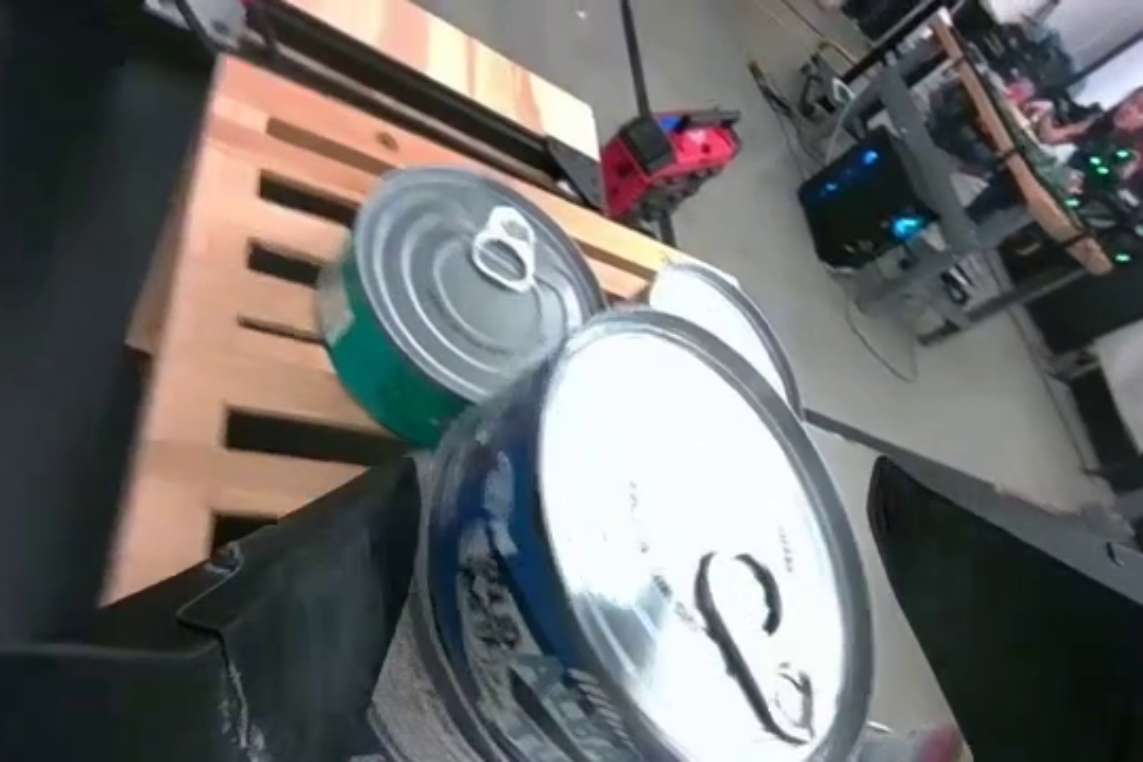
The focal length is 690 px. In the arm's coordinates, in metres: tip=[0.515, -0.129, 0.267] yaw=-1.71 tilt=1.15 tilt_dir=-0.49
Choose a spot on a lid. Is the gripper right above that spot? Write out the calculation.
Lid: at (483, 293)
Going straight down, the gripper lands at: (208, 746)
Error right in the picture ≈ -0.006 m, ignoring height (the point only appears right of the landing spot because of the viewpoint)
Error up in the picture ≈ 0.091 m
Picture right, in the arm's axes = (cos(yaw), sin(yaw)) = (cos(-1.71), sin(-1.71)) = (-0.139, -0.990)
Picture up, in the arm's axes = (-sin(yaw), cos(yaw)) = (0.990, -0.139)
Move = error right · picture right + error up · picture up = -0.006 · (-0.139, -0.990) + 0.091 · (0.990, -0.139) = (0.091, -0.007) m
Goal = tip + move = (0.515, -0.129) + (0.091, -0.007) = (0.606, -0.136) m
Distance to move = √(0.091² + (-0.007)²) = 0.091 m
Lined up (within 0.02 m)? 0.091 ≥ 0.02, so no
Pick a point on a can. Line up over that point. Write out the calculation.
Can: at (695, 293)
Going straight down, the gripper lands at: (208, 746)
Error right in the picture ≈ 0.080 m
Error up in the picture ≈ 0.140 m
Picture right, in the arm's axes = (cos(yaw), sin(yaw)) = (cos(-1.71), sin(-1.71)) = (-0.139, -0.990)
Picture up, in the arm's axes = (-sin(yaw), cos(yaw)) = (0.990, -0.139)
Move = error right · picture right + error up · picture up = 0.080 · (-0.139, -0.990) + 0.140 · (0.990, -0.139) = (0.127, -0.099) m
Goal = tip + move = (0.515, -0.129) + (0.127, -0.099) = (0.642, -0.228) m
Distance to move = √(0.127² + (-0.099)²) = 0.161 m
Lined up before the move (within 0.02 m)? 0.161 ≥ 0.02, so no
